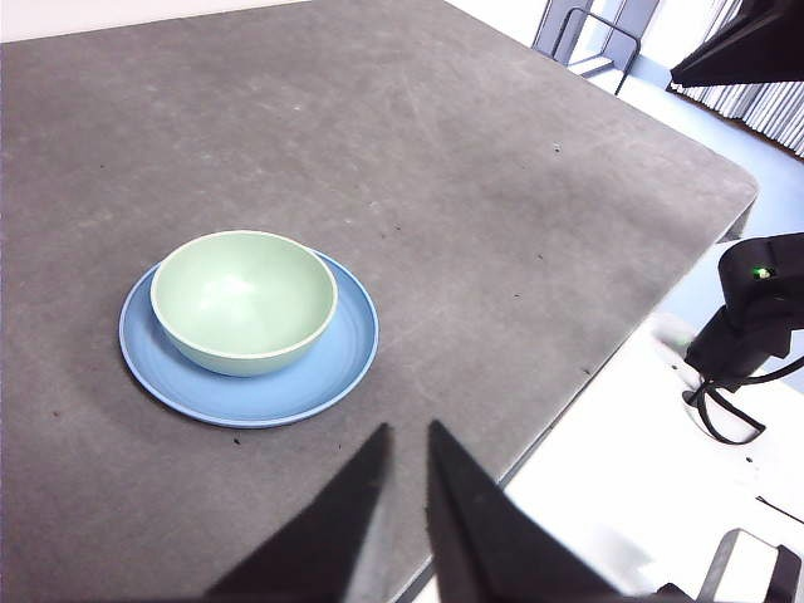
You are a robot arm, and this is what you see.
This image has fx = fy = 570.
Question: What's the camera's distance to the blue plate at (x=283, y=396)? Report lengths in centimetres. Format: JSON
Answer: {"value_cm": 44.4}

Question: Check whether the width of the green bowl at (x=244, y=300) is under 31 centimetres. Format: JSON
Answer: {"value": true}

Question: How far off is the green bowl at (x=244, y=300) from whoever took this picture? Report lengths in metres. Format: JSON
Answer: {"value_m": 0.506}

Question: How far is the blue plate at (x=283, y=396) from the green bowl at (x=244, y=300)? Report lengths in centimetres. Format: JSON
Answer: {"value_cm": 10.8}

